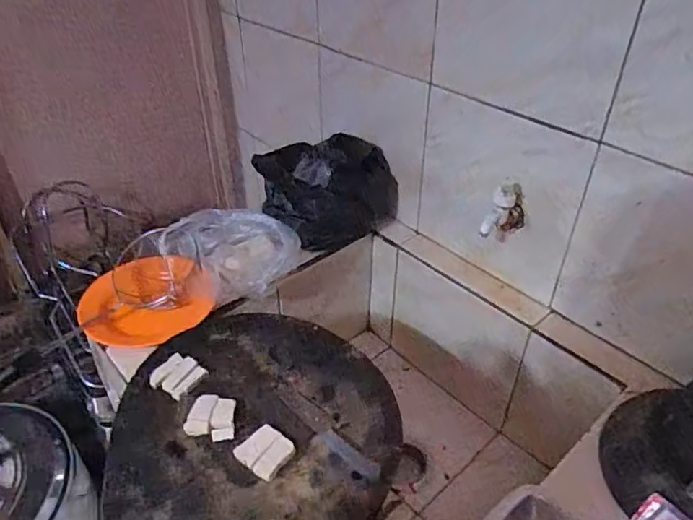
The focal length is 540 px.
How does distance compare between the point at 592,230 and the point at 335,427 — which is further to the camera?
the point at 592,230

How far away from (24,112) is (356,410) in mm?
962

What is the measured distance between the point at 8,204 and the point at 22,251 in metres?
0.115

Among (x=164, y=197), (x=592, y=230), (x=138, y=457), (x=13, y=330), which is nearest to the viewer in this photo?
(x=138, y=457)

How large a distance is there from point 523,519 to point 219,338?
17.80 inches

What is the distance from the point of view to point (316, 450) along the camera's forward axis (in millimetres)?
627

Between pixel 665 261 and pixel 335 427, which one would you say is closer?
pixel 335 427

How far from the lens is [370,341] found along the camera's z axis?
3.841ft

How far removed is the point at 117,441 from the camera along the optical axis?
0.648 meters

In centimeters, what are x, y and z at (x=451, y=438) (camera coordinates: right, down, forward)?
(20.0, 34.0, 102.5)

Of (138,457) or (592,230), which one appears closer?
(138,457)

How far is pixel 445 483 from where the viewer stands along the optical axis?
0.960 m

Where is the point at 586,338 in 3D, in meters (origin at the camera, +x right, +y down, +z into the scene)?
(0.381, 0.124, 0.855)

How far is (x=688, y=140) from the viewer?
635 millimetres

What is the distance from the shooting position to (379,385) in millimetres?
694

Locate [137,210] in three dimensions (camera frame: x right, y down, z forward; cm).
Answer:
(-51.2, -12.1, 132.2)

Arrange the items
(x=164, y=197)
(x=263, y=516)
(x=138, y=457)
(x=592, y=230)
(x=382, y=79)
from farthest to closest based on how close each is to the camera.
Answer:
(x=164, y=197) → (x=382, y=79) → (x=592, y=230) → (x=138, y=457) → (x=263, y=516)

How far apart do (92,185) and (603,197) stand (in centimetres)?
107.9

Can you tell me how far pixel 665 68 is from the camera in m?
0.626

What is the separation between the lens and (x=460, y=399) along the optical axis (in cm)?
107.8

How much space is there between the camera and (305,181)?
0.960m

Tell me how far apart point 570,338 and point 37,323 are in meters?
1.117

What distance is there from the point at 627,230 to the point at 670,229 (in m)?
0.053
